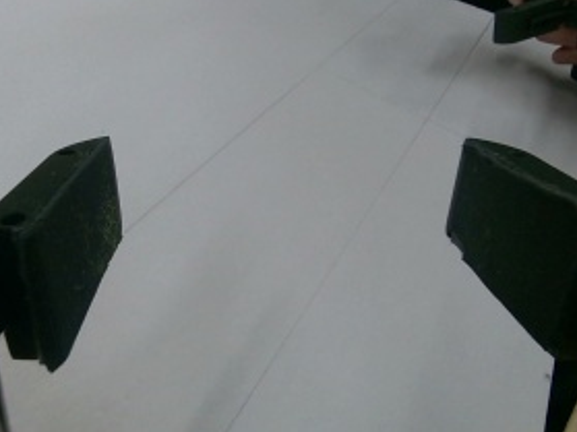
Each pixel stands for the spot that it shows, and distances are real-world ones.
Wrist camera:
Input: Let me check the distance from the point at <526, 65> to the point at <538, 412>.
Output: 0.348 m
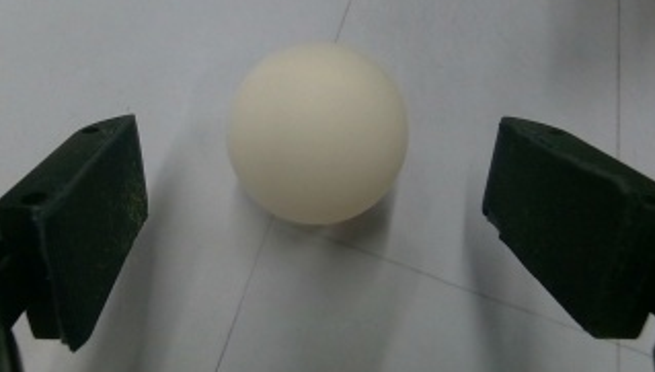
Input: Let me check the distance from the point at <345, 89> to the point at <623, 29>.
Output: 0.137 m
